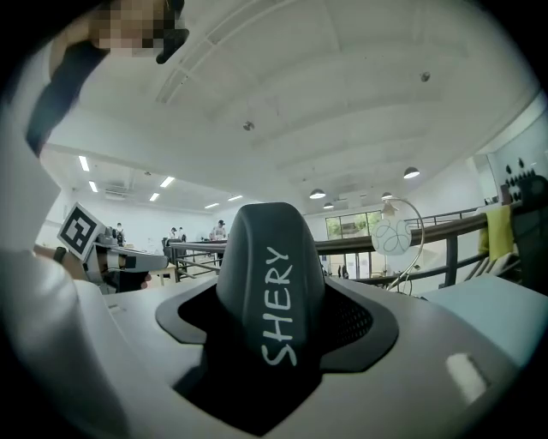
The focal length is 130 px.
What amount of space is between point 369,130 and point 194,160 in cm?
445.8

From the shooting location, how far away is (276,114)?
246.0cm

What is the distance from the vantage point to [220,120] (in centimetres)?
236.0

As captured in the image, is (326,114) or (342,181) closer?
(326,114)

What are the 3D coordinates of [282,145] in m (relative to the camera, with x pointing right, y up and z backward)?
(0.219, 1.998, -3.476)

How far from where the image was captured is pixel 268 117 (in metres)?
2.51

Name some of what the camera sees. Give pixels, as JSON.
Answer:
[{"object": "case", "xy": [270, 284]}]

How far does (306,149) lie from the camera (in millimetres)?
3667

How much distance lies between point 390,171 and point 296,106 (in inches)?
196.15

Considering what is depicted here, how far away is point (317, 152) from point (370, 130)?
1.72m

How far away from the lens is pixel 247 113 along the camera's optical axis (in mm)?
2322

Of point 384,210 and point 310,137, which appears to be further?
point 310,137

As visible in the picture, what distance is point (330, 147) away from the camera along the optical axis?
11.673ft

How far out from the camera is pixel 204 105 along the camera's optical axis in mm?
1923

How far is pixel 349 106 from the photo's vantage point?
2179 millimetres

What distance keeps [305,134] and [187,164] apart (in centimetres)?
293.4

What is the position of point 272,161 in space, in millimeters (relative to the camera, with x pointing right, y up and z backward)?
(-63, 1776, -4172)

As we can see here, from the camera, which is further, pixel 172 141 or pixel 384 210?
pixel 172 141
